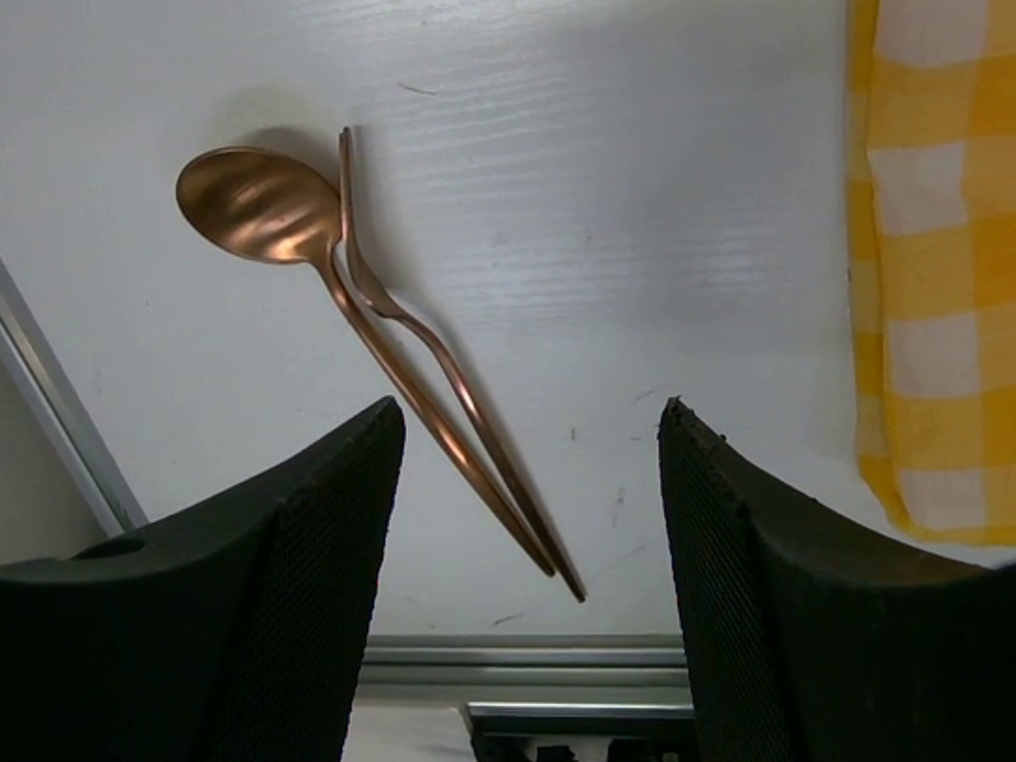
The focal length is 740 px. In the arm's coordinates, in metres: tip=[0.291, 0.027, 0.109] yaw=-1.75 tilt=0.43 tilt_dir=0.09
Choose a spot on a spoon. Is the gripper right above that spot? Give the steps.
Spoon: pixel (257, 205)
Spot straight below the gripper: (577, 239)
Offset right in the picture ≈ -0.097 m
Offset up in the picture ≈ 0.014 m
Picture right, in the arm's axes = (cos(yaw), sin(yaw)) = (cos(-1.75), sin(-1.75)) = (-0.178, -0.984)
Picture up, in the arm's axes = (-sin(yaw), cos(yaw)) = (0.984, -0.178)
Move = offset right * picture right + offset up * picture up = -0.097 * (-0.178, -0.984) + 0.014 * (0.984, -0.178) = (0.031, 0.093) m
Target = tip + move = (0.291, 0.027) + (0.031, 0.093) = (0.322, 0.120) m
Length of the move = sqrt(0.031^2 + 0.093^2) = 0.098 m
Lined up (within 0.02 m)? 0.098 >= 0.02, so no
